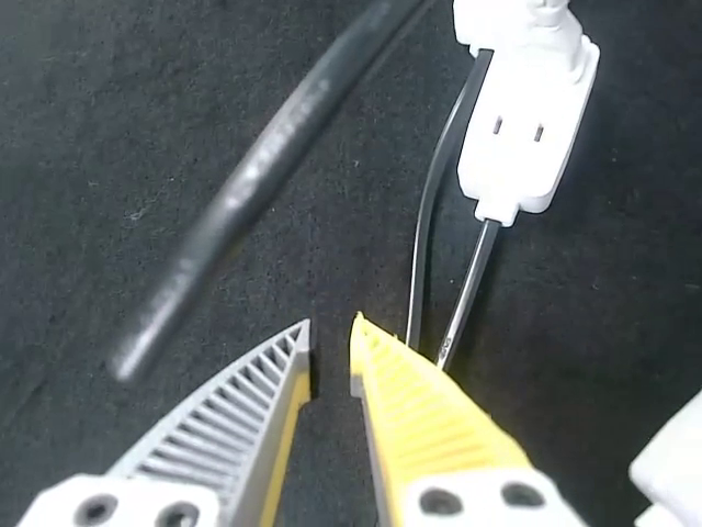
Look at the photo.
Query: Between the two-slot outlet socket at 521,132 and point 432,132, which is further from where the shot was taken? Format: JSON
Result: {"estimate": "point 432,132"}
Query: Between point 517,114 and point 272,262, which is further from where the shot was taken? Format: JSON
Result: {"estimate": "point 272,262"}
